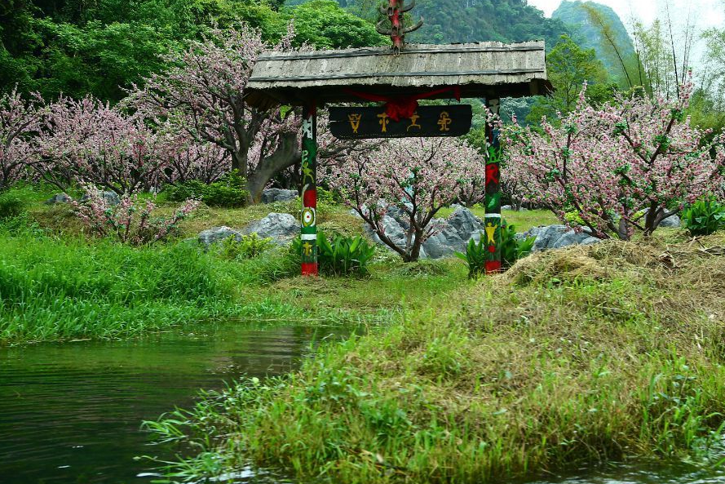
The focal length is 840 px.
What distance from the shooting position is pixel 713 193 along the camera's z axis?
632 inches

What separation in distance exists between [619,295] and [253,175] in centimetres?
1605

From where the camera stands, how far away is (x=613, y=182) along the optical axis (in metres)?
12.1

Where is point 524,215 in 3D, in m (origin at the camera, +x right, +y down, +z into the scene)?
(4.67, -0.79, 24.33)

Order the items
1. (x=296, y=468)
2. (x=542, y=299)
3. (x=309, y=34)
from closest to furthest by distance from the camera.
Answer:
(x=296, y=468) → (x=542, y=299) → (x=309, y=34)

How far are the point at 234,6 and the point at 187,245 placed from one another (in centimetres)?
2282

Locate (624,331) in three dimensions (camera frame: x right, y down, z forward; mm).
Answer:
(1950, 665, 6355)

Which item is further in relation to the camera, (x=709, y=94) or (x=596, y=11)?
(x=596, y=11)

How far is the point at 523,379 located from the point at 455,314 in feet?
5.95

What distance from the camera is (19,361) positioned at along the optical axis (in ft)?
24.3

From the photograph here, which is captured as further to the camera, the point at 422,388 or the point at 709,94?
the point at 709,94

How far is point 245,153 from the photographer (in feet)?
71.9

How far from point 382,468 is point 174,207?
16.5m

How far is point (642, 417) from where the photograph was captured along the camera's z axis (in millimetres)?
4777

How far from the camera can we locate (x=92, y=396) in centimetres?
599

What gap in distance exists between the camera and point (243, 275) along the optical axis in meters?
13.4

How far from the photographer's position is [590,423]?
4568mm

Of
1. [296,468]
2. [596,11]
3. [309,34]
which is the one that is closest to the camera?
[296,468]

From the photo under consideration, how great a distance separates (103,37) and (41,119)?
414cm

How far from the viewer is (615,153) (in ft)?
39.4

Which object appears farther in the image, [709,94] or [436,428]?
[709,94]

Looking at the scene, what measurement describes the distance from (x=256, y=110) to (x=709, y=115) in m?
17.6

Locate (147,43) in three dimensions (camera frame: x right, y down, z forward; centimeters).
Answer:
(-703, -647, 2701)
